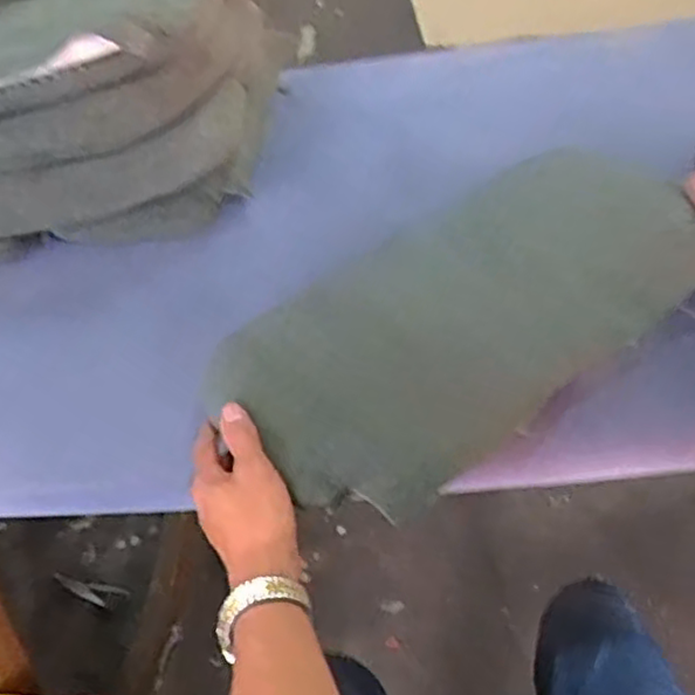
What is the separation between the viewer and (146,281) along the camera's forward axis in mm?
810

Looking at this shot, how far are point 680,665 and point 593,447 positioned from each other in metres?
0.775

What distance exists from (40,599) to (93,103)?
982 mm

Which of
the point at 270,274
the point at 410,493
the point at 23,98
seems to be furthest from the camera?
the point at 270,274

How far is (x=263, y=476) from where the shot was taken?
0.505 meters

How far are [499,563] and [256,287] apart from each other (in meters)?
0.755

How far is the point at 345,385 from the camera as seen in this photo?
1.815ft

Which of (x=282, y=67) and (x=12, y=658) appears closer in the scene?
(x=12, y=658)

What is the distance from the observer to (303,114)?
105.4cm

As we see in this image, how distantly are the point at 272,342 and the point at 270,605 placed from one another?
22.9 cm

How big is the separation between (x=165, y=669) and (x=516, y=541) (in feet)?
2.107

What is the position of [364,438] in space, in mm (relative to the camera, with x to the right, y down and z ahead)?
(12, 62, 518)

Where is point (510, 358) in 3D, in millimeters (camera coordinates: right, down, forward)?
(127, 9, 584)

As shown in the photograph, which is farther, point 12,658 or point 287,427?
point 12,658

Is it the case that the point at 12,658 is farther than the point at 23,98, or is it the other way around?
the point at 12,658

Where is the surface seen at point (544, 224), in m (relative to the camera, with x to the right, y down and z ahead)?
(0.165, -0.102, 0.636)

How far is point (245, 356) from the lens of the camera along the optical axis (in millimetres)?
594

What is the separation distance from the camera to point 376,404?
0.544 m

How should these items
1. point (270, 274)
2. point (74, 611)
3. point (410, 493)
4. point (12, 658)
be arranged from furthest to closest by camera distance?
1. point (74, 611)
2. point (12, 658)
3. point (270, 274)
4. point (410, 493)

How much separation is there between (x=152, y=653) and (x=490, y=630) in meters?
0.585

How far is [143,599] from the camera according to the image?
1373 mm

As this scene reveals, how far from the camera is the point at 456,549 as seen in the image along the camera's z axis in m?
1.296

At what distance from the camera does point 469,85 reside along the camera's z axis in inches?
41.75
